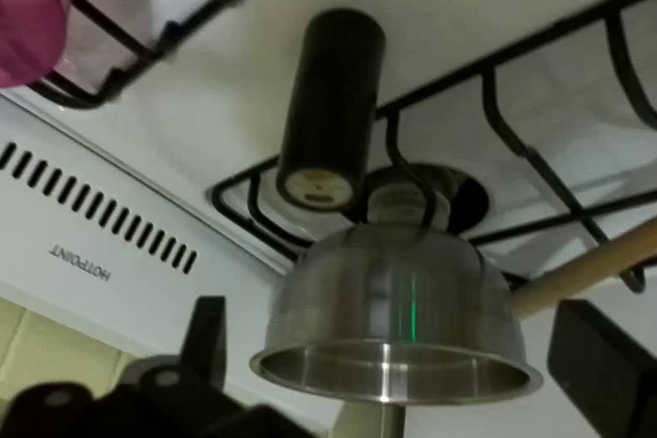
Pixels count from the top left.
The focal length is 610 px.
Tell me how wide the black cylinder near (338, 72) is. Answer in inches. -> Something like 1.4 in.
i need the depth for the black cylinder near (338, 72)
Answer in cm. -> 26.9 cm, roughly.
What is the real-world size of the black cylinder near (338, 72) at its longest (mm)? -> Best guess, 98 mm.
